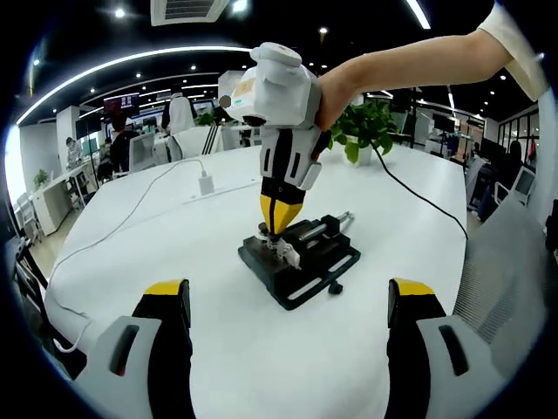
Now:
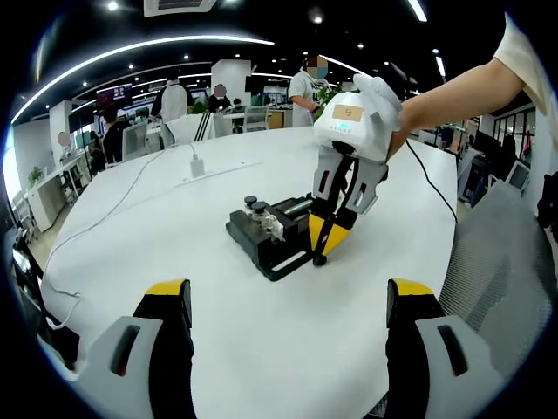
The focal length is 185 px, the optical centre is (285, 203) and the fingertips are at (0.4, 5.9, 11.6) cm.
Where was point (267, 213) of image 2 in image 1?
[282, 241]
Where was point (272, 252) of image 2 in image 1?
[288, 282]
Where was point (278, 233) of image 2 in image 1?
[294, 262]
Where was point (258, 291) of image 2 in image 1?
[272, 319]
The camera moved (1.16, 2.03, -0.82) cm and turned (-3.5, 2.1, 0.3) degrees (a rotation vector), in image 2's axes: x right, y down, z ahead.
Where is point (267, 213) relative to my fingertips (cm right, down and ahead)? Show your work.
In image 1: (282, 241)
Lens distortion: small
Without the rotation = (282, 241) rotated by (3.5, -2.1, -0.3) degrees = (275, 229)
Shift in y = 229 - 213 = 16 px
Pixels from centre = 229 - 203 = 26 px
Depth = (focal length × move down - pixels from centre × move ahead) / shift = (185 × 2.03 - 26 × (-0.82)) / 16 = (375.55 - (-21.32)) / 16 = 396.87 / 16 = 24.8 cm
Right of the camera = (x - centre x) × depth / focal length = (267 - 285) × 24.8 / 185 = -2.4 cm
Down from the camera = (y - centre y) × depth / focal length = (213 - 203) × 24.8 / 185 = 1.3 cm
Offset = (right, down, depth) - fingertips = (-2.4, 1.3, 24.8) - (0.4, 5.9, 11.6) = (-2.8, -4.6, 13.2) cm
Between the fingers? no
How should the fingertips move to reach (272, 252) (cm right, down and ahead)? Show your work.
In image 1: (288, 282)
Lens distortion: too large to triangulate
Depth ≈ 22.5 cm
Right of the camera = (x - centre x) × depth / focal length = (272 - 285) × 22.5 / 185 = -1.6 cm
Down from the camera = (y - centre y) × depth / focal length = (252 - 203) × 22.5 / 185 = 6.0 cm
Offset = (right, down, depth) - fingertips = (-1.6, 6.0, 22.5) - (0.4, 5.9, 11.6) = (-2.0, 0.1, 10.9) cm
Between the fingers? no
